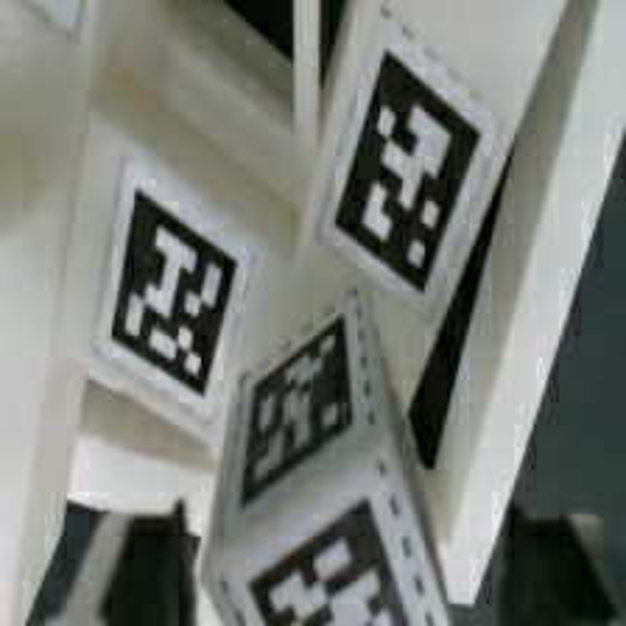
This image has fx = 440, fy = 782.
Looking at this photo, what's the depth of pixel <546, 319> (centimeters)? Pixel <546, 319> sits about 17.1 centimeters away.
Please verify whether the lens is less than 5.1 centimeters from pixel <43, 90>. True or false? False.
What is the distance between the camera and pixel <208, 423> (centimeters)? It's about 9.9 centimeters away.
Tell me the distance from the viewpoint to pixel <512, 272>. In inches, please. I'd estimate 6.9 inches.
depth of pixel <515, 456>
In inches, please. Maybe 7.4 inches.
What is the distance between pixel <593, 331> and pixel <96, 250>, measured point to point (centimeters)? That's roughly 21.0 centimeters.
